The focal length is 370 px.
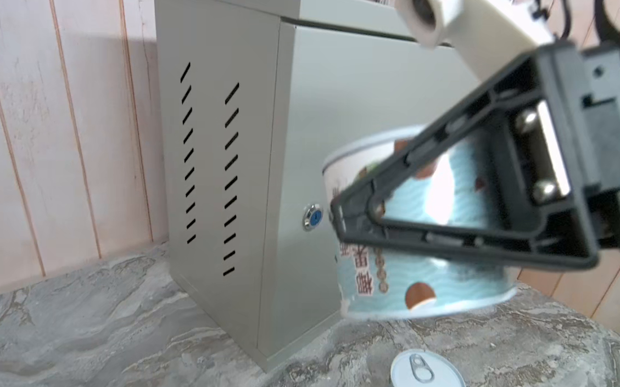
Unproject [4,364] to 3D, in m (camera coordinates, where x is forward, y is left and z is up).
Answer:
(0.390, 0.306, -0.163)

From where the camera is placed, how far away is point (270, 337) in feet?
1.267

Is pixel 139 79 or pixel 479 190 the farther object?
pixel 139 79

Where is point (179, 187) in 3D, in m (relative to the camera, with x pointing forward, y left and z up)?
(0.454, 0.151, 0.004)

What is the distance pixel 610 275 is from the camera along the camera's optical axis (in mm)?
589

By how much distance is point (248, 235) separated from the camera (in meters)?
0.372

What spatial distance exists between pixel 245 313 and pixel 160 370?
0.103m

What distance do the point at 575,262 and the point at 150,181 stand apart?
60.0 centimetres

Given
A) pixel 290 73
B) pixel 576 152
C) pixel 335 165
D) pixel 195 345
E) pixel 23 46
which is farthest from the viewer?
pixel 23 46

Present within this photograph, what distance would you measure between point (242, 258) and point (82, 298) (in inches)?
9.35

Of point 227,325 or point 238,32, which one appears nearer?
point 238,32

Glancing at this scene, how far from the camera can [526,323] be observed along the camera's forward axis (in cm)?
52.2

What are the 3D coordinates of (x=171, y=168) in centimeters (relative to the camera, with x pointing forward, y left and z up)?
(45.7, 16.0, 2.5)

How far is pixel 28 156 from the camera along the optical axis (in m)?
0.491

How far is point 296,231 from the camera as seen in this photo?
0.355 metres

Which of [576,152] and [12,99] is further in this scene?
[12,99]

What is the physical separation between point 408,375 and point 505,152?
292 mm

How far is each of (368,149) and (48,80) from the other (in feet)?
1.603

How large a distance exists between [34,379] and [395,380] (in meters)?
0.355

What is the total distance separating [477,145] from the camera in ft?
0.412

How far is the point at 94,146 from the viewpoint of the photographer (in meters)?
0.539

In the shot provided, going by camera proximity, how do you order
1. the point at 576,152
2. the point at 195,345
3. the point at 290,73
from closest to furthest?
the point at 576,152 < the point at 290,73 < the point at 195,345

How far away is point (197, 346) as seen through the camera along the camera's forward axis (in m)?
0.431
